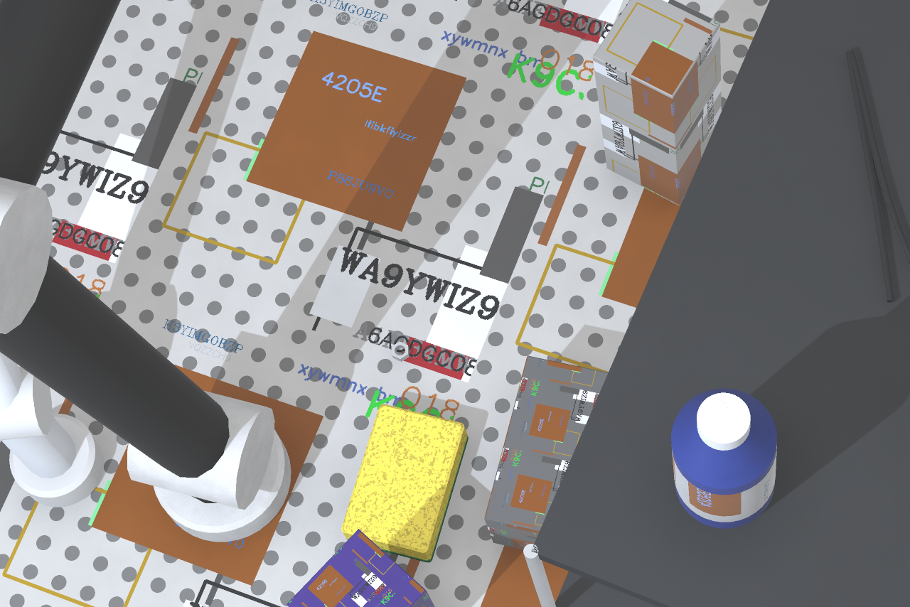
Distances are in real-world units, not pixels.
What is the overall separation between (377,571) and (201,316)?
1.060 feet

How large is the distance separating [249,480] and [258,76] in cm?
38.5

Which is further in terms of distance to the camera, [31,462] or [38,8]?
[31,462]

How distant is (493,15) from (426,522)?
17.50 inches

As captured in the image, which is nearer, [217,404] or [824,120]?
[824,120]

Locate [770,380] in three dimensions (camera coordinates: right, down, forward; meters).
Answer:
(0.195, 0.048, 1.453)

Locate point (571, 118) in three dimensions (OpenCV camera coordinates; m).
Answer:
(0.094, -0.150, 1.907)

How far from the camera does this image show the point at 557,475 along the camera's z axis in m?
1.729

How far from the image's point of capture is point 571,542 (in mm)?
1431

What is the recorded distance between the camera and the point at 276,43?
196.2 centimetres

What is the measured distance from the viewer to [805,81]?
4.993ft

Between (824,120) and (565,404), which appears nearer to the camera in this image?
(824,120)

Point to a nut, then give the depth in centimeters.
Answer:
(398,346), 184.9 centimeters

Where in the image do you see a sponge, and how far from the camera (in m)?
(406, 482), 1.780 m

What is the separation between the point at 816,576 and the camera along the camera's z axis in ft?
4.616

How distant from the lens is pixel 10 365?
1.659 metres

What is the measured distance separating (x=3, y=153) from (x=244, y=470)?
1.744 feet

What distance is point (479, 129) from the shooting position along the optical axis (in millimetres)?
1913

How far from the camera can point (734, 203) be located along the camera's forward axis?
4.913 feet
